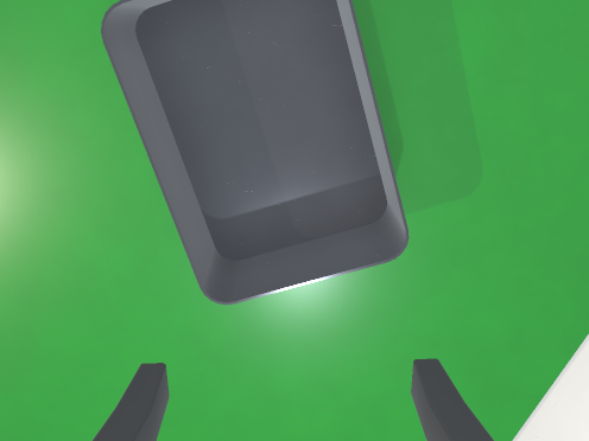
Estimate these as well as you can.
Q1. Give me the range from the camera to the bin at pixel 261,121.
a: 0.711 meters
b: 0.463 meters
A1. b

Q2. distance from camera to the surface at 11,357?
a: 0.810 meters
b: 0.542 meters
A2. b

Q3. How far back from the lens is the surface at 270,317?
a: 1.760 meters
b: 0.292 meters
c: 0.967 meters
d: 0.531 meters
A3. d

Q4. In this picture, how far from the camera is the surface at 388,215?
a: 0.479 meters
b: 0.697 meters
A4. a

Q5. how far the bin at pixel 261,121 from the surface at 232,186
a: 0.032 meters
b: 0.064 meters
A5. b

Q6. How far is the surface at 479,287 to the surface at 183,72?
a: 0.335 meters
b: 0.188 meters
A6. a

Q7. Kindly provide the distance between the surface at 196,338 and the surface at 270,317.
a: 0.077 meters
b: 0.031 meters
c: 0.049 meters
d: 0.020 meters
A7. a

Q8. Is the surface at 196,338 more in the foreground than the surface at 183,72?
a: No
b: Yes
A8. a

